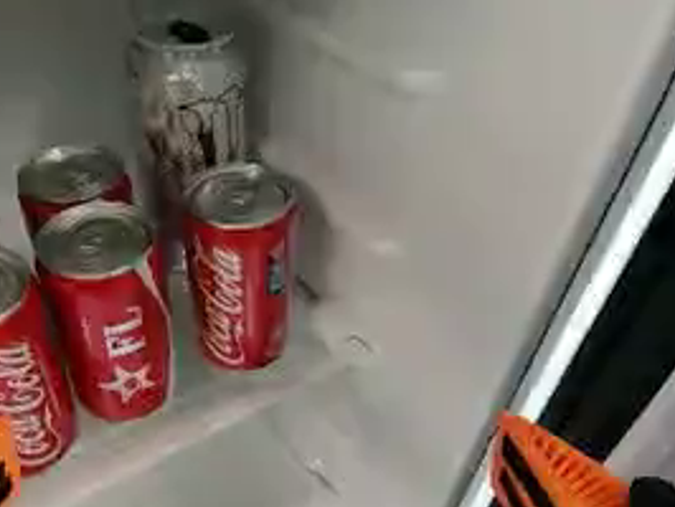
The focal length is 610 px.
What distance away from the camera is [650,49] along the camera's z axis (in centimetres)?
19.4

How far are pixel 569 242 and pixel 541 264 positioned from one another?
0.048 feet

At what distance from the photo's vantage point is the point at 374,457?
39.8 cm

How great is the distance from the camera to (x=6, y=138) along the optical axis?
415 millimetres

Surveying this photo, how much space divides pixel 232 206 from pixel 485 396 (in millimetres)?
152

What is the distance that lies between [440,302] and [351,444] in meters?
0.164

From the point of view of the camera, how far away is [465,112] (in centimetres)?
24.9

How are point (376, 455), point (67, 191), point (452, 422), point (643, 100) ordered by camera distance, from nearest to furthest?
point (643, 100)
point (67, 191)
point (452, 422)
point (376, 455)

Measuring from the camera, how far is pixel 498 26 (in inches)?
8.92

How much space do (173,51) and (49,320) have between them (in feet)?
0.470

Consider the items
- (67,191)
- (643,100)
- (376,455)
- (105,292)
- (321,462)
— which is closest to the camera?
(643,100)

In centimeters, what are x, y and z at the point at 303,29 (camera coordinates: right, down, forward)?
(-1.8, -10.8, 30.3)

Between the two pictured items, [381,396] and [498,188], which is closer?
[498,188]

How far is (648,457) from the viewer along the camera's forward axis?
243 mm

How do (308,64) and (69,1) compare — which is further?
(69,1)

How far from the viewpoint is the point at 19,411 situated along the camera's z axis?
0.771 feet

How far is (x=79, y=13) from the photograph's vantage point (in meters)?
0.415

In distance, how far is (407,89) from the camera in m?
0.267

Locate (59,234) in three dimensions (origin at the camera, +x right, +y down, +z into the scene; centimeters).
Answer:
(-12.2, -0.9, 25.3)

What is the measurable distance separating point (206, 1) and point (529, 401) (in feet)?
0.924

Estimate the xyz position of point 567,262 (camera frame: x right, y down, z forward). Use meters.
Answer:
(0.085, 0.004, 0.244)

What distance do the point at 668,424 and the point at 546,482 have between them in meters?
0.107

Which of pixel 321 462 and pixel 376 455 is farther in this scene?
pixel 321 462
